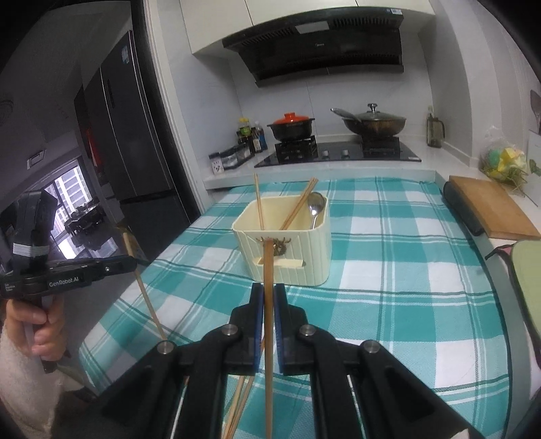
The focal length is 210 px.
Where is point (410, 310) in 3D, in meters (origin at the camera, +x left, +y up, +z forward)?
(-0.232, -0.123, 0.259)

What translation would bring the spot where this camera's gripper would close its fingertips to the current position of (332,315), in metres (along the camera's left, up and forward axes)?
(-0.104, -0.094, 0.173)

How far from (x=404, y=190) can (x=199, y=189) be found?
0.877 meters

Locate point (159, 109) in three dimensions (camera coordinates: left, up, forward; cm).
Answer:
(49.3, 56.7, 73.5)

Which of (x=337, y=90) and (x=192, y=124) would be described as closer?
(x=192, y=124)

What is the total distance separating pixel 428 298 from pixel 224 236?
51.9cm

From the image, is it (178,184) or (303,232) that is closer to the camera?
(303,232)

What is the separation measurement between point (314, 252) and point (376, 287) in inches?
5.30

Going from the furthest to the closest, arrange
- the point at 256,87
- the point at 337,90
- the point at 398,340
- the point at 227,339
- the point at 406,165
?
the point at 256,87
the point at 337,90
the point at 406,165
the point at 398,340
the point at 227,339

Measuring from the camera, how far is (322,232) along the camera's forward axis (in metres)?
0.310

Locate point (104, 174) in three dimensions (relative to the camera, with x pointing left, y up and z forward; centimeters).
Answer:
(193.1, 70.9, 183.8)

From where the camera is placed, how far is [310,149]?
946mm

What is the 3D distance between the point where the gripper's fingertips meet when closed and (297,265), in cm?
22.1

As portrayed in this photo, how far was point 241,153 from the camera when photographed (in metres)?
1.087

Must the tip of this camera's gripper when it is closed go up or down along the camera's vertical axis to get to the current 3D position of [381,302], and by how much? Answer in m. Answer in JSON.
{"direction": "down", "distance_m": 0.077}

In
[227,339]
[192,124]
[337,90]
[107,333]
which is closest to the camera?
[227,339]

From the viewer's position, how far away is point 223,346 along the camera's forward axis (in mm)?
67

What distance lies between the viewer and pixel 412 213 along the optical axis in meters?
0.461

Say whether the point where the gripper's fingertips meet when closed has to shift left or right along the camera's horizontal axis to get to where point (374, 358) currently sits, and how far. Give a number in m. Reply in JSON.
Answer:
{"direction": "right", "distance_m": 0.036}

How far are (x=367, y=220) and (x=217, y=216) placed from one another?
1.611 feet

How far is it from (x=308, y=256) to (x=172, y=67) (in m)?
1.031

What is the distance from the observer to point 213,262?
1.621 ft

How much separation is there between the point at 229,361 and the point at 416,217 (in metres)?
0.562

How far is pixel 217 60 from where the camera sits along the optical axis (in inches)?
36.80

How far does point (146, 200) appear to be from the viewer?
1175 mm

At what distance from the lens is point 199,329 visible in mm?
332

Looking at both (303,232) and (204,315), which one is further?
(204,315)
